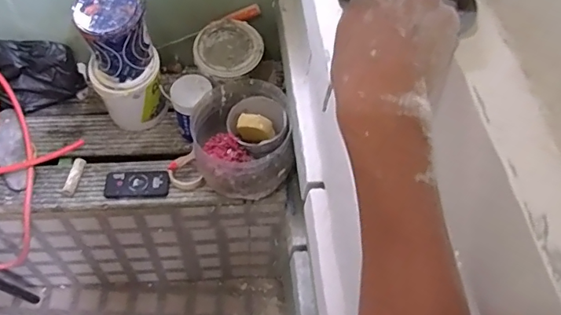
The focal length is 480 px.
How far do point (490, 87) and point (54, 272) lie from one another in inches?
56.46

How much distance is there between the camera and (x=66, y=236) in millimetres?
1243

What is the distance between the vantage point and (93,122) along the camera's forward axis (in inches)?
51.38

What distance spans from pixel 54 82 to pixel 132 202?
0.413 m

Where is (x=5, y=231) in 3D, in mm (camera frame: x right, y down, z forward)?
(-737, 198, 1192)

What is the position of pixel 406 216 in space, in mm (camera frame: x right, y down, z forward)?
(72, 35, 286)

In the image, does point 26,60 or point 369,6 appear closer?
point 369,6

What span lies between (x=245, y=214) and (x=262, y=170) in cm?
23.6

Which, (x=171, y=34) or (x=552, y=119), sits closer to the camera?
(x=552, y=119)

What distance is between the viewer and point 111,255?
4.497 feet

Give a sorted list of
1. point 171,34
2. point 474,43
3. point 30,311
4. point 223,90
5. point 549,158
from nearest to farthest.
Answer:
1. point 549,158
2. point 474,43
3. point 223,90
4. point 171,34
5. point 30,311

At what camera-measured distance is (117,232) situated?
125.6 cm

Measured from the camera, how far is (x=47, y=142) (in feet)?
4.111

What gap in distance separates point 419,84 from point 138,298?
4.690 feet

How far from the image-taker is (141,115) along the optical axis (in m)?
1.274

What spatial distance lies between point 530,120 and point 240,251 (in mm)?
1223

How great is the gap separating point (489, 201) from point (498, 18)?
14.1cm

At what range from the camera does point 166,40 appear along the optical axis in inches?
51.06

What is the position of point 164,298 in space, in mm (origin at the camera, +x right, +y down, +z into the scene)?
(-392, 471, 1539)

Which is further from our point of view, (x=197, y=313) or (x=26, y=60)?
(x=197, y=313)

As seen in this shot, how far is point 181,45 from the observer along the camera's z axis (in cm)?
136.7

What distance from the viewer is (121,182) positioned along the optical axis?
1179 mm

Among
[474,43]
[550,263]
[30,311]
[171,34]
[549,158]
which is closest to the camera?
[550,263]
